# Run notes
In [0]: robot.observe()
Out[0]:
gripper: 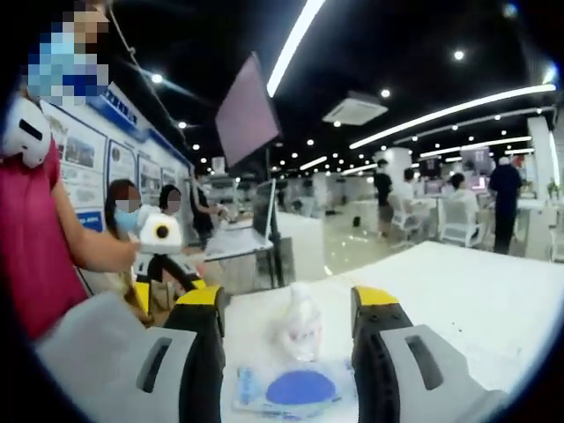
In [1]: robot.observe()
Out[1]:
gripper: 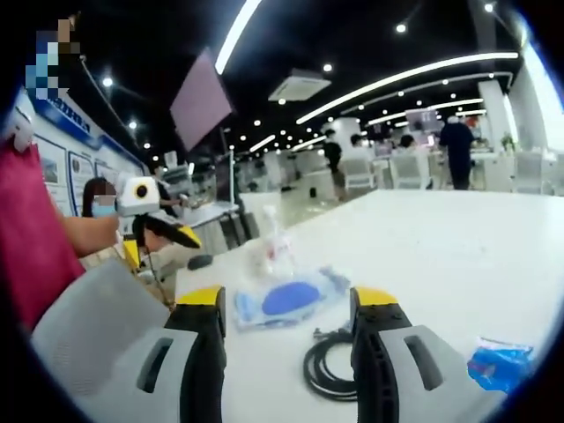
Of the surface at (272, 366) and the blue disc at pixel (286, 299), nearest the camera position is the surface at (272, 366).
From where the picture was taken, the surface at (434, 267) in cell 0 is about 54 cm away.
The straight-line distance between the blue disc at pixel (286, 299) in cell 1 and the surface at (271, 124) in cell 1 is 523 cm.
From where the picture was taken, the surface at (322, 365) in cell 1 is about 18 cm away.
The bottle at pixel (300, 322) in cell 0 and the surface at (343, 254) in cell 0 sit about 307 cm from each other.
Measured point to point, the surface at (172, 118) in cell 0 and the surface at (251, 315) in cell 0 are 362 cm apart.
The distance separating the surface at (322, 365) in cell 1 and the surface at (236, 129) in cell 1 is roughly 535 cm.
